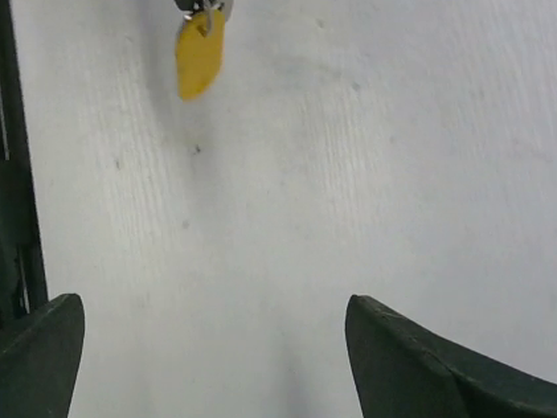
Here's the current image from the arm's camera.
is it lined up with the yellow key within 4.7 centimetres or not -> Yes.
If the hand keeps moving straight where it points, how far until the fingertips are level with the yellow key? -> 8.6 centimetres.
